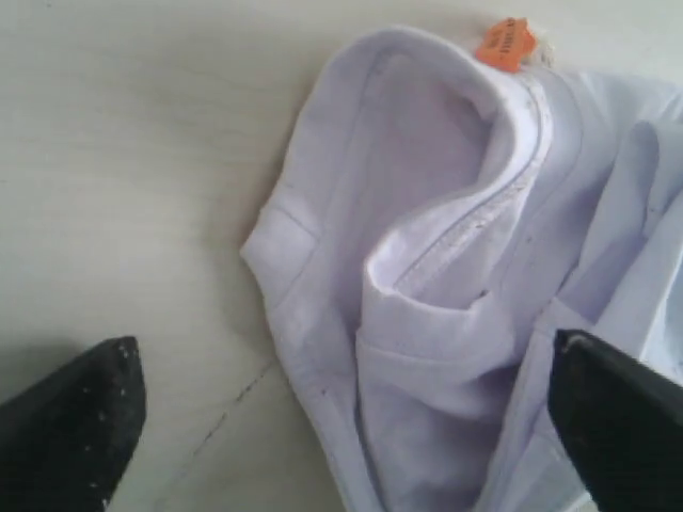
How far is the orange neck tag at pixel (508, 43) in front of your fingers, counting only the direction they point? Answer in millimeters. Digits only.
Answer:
81
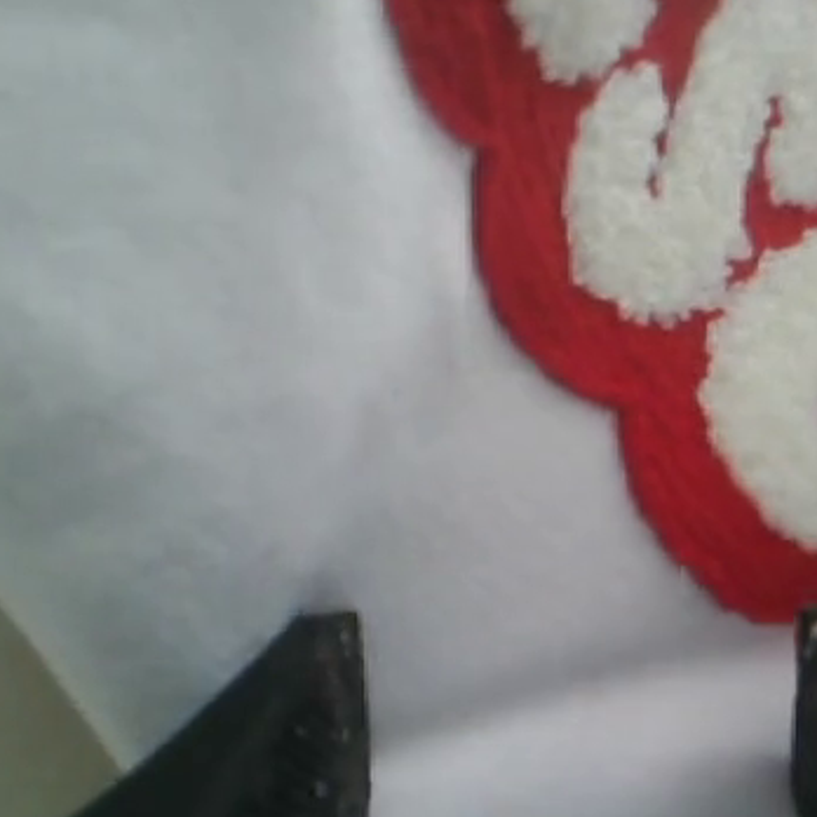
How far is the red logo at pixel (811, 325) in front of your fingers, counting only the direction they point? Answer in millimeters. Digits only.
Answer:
35
